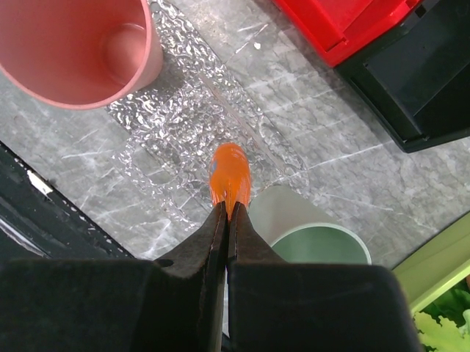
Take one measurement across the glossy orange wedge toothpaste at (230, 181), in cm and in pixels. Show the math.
Real size: about 2.4 cm
Edge pixels: (209, 181), (250, 181)
Apparent size = 250 - 209 = 41 px
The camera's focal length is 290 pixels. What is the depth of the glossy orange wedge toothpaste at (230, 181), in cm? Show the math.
Depth = focal length * real size / apparent size = 290 * 2.4 / 41 = 17.0 cm
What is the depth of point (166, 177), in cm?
31.1
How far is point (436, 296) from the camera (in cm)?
28.6
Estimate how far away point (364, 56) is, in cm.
24.3
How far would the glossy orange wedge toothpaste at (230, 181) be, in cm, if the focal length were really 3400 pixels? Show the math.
Depth = focal length * real size / apparent size = 3400 * 2.4 / 41 = 199.0 cm
